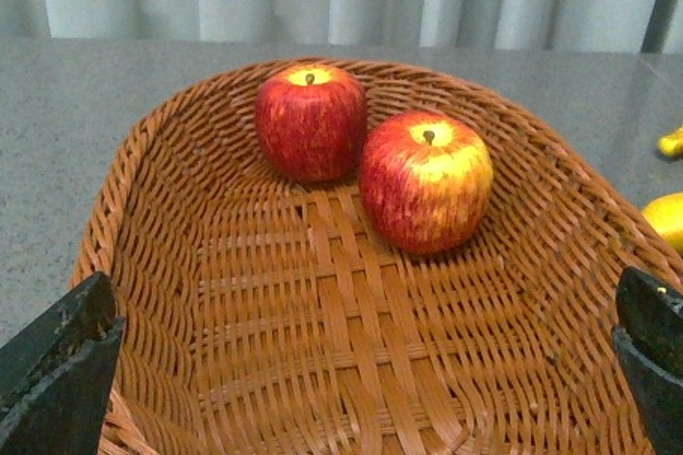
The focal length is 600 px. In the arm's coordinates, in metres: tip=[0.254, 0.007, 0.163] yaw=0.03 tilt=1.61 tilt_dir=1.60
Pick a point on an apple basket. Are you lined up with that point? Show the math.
Apple basket: pixel (306, 362)
Spot straight below the gripper: below the image
Gap right in the image ≈ -0.003 m
Gap up in the image ≈ 0.109 m
Image right, in the arm's axes = (cos(yaw), sin(yaw)) = (cos(0.03), sin(0.03)) = (1.000, 0.030)
Image up, in the arm's axes = (-sin(yaw), cos(yaw)) = (-0.030, 1.000)
Move = gap right × image right + gap up × image up = -0.003 × (1.000, 0.030) + 0.109 × (-0.030, 1.000) = (-0.006, 0.109) m
New position = tip + move = (0.254, 0.007) + (-0.006, 0.109) = (0.248, 0.116) m
Distance to move = √((-0.006)² + 0.109²) = 0.109 m
Lined up (within 0.02 m)? 0.109 ≥ 0.02, so no
